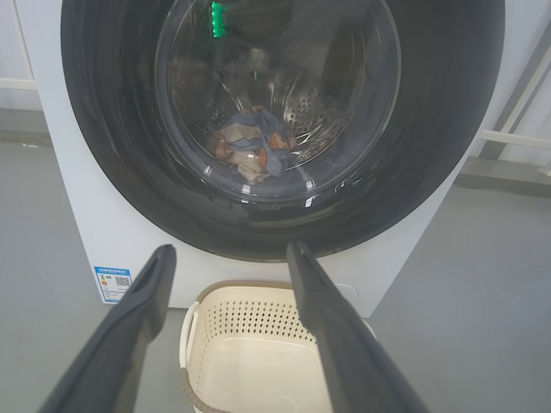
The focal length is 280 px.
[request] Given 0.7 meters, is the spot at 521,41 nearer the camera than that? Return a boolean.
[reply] True
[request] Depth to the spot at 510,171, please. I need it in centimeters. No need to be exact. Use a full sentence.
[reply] From where the picture was taken, the spot at 510,171 is about 142 centimeters away.
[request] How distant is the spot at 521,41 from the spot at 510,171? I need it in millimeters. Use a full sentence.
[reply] Measured point to point, the spot at 510,171 and the spot at 521,41 are 1363 millimeters apart.
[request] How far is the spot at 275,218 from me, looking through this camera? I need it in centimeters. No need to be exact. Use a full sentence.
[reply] The distance between the lens and the spot at 275,218 is 40 centimeters.
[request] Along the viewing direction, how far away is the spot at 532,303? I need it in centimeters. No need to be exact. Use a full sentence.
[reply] The z-distance from the camera to the spot at 532,303 is 77 centimeters.
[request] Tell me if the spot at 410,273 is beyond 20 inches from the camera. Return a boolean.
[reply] True
